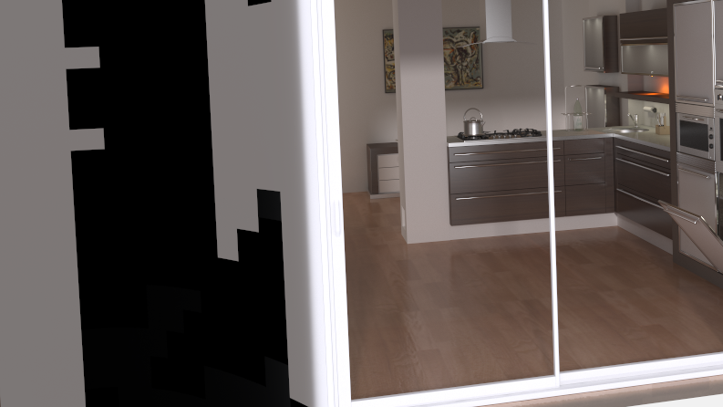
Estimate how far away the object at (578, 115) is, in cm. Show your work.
Edge pixels: (577, 97), (577, 130)
True span ≈ 32.1 cm
Apparent span = 130 - 97 = 33 px
Focal length ≈ 810 px
Depth = focal length * true span / apparent span = 810 * 32.1 / 33 = 787.9 cm
